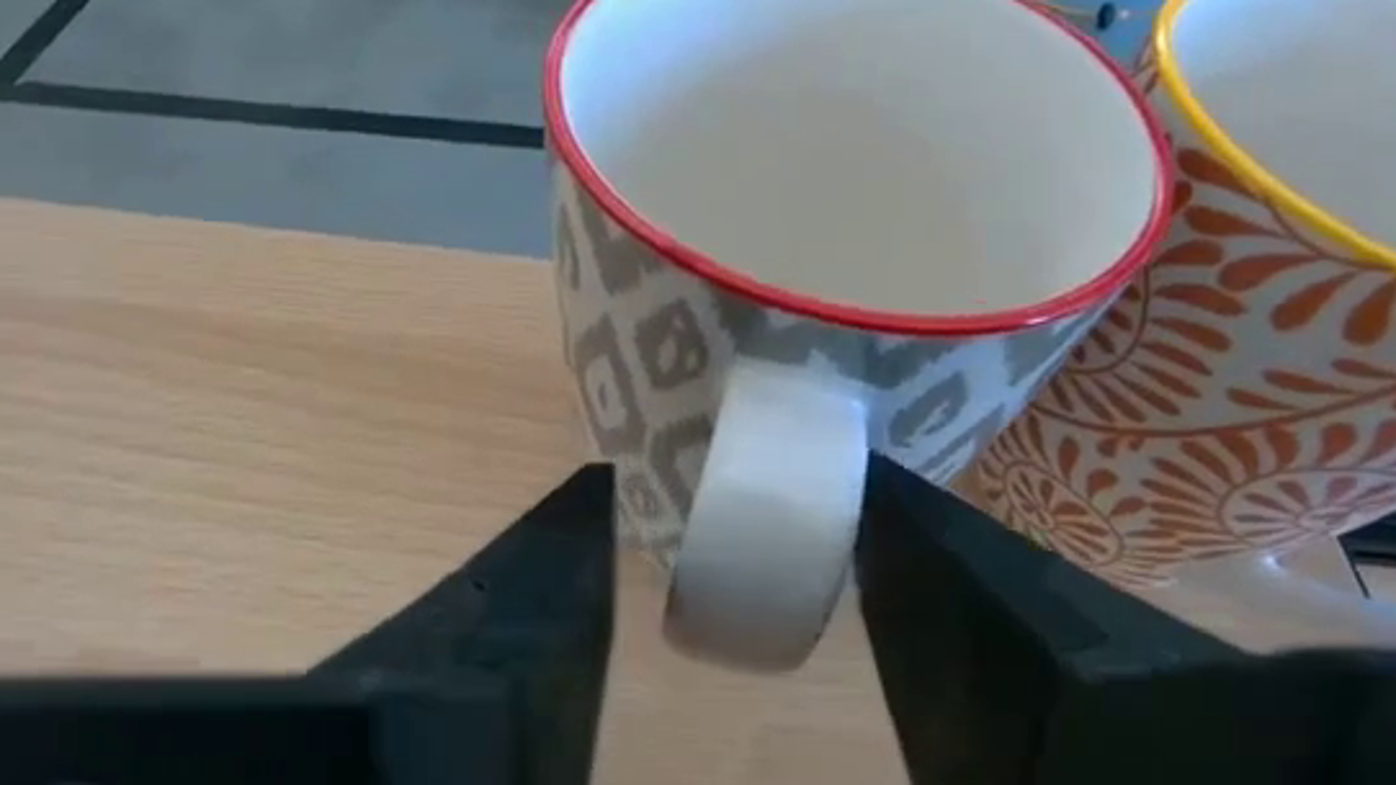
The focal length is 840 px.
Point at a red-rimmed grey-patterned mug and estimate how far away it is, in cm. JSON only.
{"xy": [848, 279], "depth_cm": 14.4}
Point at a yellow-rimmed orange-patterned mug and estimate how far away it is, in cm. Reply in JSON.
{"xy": [1276, 302], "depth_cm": 11.0}
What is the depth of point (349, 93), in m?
1.694
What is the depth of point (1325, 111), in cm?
14.7
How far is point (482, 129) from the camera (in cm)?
165.3
